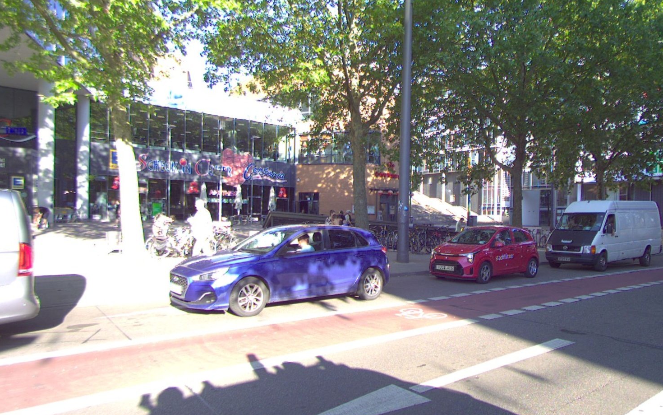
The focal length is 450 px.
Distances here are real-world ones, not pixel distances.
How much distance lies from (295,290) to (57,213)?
103ft

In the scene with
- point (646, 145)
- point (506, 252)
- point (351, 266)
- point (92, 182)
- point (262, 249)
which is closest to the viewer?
point (262, 249)

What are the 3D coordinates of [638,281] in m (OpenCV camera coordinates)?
(8.25, 1.90, 11.47)

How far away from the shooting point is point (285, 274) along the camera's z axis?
25.1 feet

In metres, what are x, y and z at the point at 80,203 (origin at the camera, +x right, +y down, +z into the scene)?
(-19.03, -0.24, 35.48)

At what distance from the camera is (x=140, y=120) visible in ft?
154

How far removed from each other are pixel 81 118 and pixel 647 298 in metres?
37.8

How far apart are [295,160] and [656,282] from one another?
38.5m

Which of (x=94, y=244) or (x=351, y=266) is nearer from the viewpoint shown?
(x=351, y=266)

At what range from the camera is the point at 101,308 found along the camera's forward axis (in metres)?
7.69

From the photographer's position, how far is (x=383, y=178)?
45.5m

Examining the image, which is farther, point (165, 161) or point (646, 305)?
point (165, 161)

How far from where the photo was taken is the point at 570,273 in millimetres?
13137

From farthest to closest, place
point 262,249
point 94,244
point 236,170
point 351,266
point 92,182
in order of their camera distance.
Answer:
point 236,170 > point 92,182 > point 94,244 > point 351,266 > point 262,249

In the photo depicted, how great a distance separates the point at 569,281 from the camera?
11.3m

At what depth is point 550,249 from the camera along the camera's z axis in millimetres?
15855

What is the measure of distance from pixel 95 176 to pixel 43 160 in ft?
29.3

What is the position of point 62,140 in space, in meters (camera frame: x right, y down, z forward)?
(-20.48, -4.91, 35.78)

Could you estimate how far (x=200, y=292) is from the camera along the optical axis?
7.06 metres

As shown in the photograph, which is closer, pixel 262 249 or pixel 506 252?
pixel 262 249

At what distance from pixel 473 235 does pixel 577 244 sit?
455cm

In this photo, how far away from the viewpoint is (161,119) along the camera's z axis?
46.1m

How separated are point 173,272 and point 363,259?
3433mm
